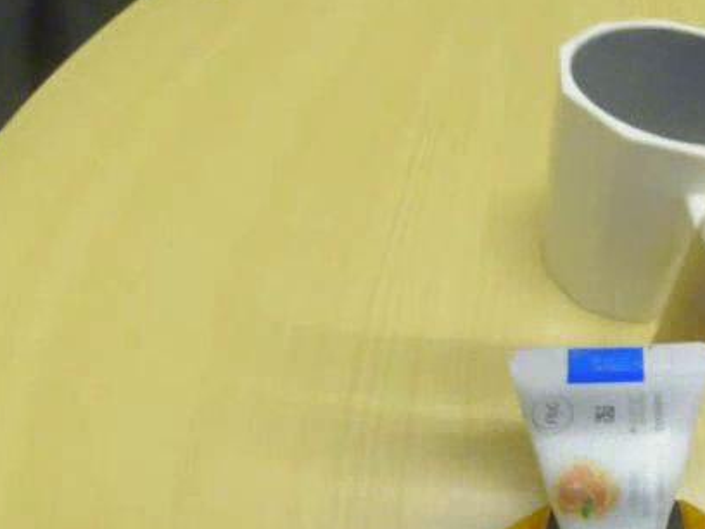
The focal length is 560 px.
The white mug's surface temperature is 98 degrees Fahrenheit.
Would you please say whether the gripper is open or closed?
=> The gripper appears to be closed around an object.
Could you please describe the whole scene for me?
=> A pale yellow, wood-like tabletop with a curved edge fills most of the view. A white mug stands at the right, and a white tube with a blue mark and an orange fruit-like picture is at the lower right. The area beyond the table at the upper left is dark.
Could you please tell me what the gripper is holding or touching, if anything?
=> The gripper appears to be holding a white tube with a blue mark at its flat end.
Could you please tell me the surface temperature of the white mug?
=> The white mug's surface temperature is 98 degrees Fahrenheit.
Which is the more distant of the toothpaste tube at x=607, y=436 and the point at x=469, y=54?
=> The point at x=469, y=54 sits farther back.
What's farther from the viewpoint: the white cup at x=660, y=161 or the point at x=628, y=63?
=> The point at x=628, y=63 is farther.
